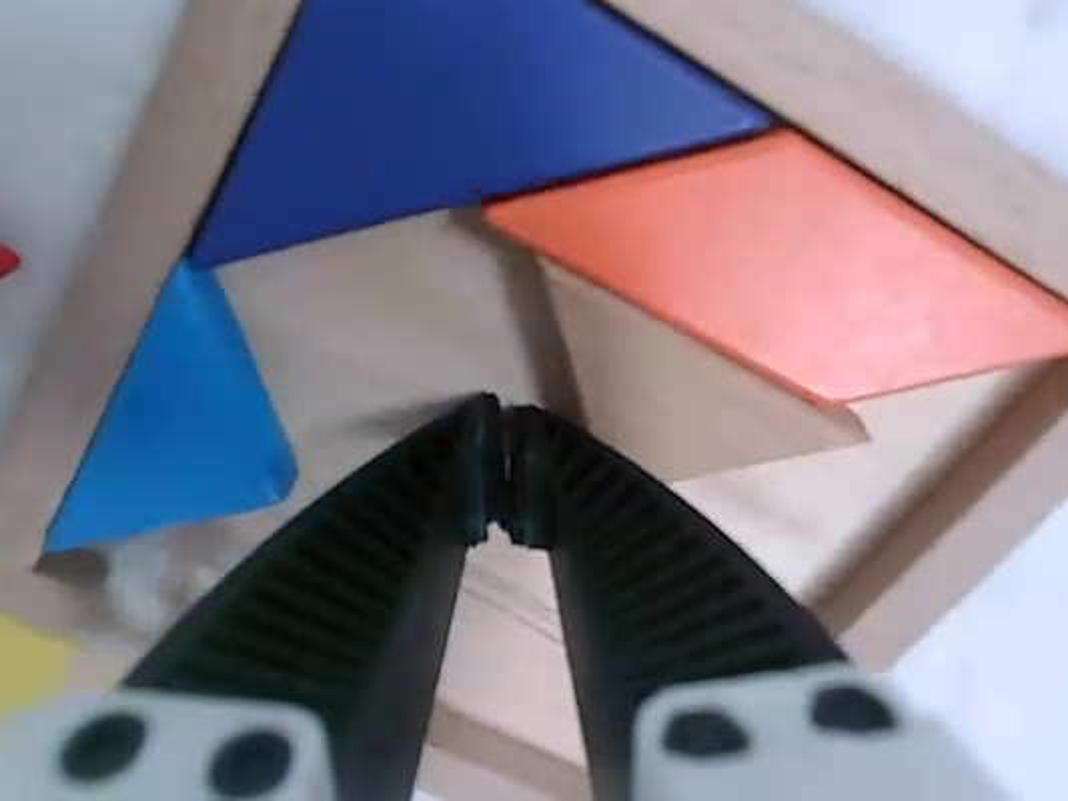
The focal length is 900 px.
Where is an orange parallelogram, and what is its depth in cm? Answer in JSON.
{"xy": [806, 261], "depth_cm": 10.7}
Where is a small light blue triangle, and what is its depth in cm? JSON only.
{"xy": [187, 421], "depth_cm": 11.8}
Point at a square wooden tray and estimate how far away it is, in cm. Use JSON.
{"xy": [906, 103], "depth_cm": 9.9}
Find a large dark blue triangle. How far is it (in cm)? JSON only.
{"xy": [467, 103], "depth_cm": 9.9}
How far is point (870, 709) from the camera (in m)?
0.076
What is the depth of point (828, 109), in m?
0.099
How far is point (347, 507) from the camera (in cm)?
10.4
